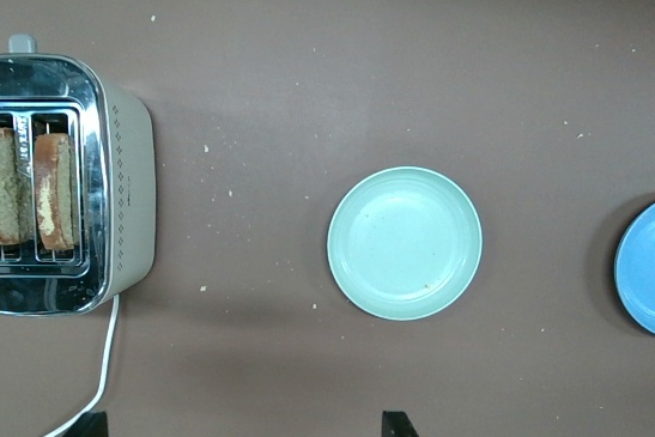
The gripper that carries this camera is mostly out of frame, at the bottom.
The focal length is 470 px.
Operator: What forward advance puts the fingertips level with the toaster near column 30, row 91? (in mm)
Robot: 274 mm
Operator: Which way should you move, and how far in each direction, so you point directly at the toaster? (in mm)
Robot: left by 215 mm, up by 180 mm
